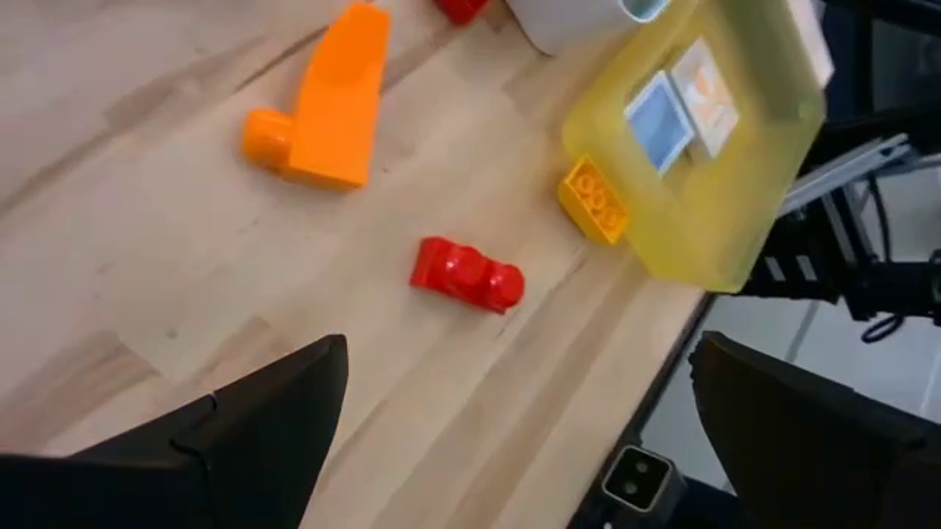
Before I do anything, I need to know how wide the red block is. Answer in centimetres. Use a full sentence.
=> The red block is roughly 3.2 cm across.
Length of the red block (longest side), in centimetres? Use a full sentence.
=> The true length of the red block, not its pixel size, is 6.7 cm.
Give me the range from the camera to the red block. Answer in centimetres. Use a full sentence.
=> Measured from the camera, the red block is 27.0 cm away.
